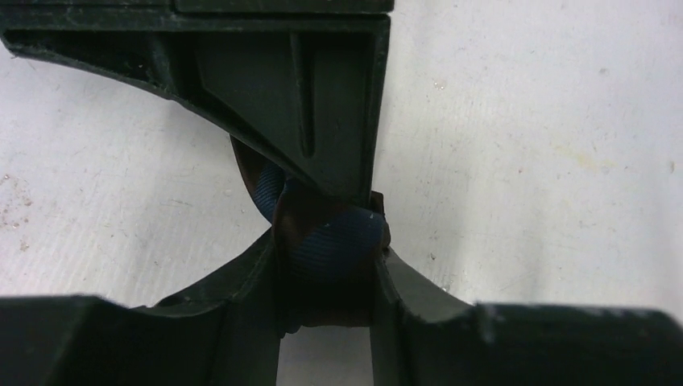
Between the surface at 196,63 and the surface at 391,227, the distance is 10.1 centimetres.
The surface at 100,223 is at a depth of 15.3 centimetres.
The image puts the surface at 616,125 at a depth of 17.2 centimetres.
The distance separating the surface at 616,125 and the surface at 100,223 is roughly 25.0 centimetres.
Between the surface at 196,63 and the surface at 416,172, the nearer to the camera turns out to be the surface at 196,63.
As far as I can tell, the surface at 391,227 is 15.7 centimetres from the camera.
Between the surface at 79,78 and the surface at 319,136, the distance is 13.9 centimetres.
